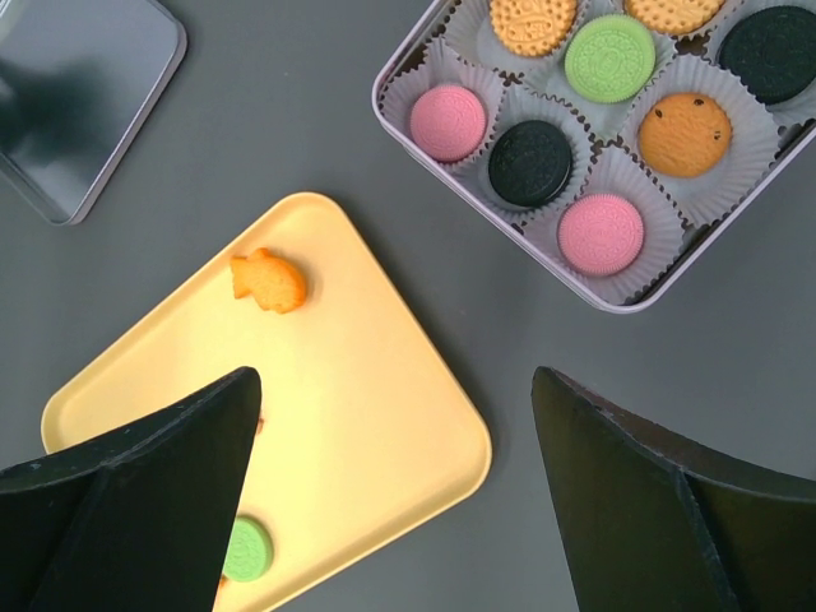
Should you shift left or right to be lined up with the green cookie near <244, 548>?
Left, I think.
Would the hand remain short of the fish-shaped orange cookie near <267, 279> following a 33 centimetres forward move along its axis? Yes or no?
no
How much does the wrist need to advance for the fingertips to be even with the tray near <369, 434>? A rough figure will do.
7 centimetres forward.
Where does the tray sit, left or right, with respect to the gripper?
The answer is left.
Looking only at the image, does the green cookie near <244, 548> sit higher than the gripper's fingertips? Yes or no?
No.
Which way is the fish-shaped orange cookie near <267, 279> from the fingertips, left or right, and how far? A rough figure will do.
Roughly 9 centimetres to the left.
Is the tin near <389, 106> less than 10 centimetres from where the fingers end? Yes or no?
no
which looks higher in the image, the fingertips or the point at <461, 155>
The point at <461, 155> is higher in the image.
